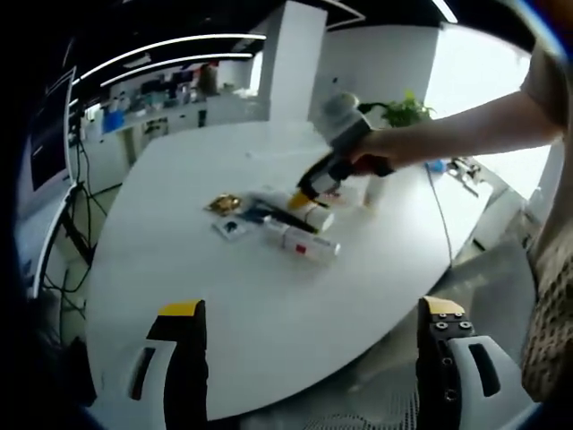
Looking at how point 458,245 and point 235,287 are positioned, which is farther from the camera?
point 458,245

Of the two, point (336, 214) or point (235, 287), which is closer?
point (235, 287)

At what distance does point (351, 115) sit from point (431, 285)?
0.985ft

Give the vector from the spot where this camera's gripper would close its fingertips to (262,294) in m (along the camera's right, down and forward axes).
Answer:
(-0.051, 0.044, 0.104)

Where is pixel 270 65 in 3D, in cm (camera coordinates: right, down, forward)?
(-47.6, -218.3, 199.4)

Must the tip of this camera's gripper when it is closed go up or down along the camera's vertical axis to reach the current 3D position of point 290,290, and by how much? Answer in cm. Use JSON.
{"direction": "down", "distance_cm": 4.2}

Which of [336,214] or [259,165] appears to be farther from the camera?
[259,165]

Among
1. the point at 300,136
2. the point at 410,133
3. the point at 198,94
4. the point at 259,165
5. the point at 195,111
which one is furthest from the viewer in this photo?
the point at 198,94

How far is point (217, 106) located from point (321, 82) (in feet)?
8.47

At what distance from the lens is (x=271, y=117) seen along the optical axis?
2.48 metres

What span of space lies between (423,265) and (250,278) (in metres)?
0.30

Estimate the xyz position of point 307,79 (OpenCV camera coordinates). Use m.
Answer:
(0.045, -2.142, 2.305)

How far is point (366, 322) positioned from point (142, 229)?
41.3cm

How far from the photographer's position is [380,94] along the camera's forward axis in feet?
6.92

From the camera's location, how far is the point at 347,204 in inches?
16.48

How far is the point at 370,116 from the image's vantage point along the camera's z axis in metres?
2.44

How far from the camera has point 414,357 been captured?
167mm

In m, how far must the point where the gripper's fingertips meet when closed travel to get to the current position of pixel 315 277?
0.14

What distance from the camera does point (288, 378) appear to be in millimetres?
149

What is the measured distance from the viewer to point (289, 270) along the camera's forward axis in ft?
0.86

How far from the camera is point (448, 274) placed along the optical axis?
0.29 metres

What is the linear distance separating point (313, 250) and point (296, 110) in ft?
9.67

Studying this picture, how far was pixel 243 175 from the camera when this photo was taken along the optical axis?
0.47 m

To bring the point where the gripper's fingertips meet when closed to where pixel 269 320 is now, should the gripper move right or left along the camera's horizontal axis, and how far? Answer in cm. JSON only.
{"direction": "left", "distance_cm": 3.9}

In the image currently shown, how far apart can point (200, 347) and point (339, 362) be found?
6.73 inches

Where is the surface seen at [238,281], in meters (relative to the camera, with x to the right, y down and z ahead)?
(-0.089, 0.082, 0.237)

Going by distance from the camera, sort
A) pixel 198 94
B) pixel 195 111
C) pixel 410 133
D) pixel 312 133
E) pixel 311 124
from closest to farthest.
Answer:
pixel 410 133 → pixel 312 133 → pixel 311 124 → pixel 195 111 → pixel 198 94
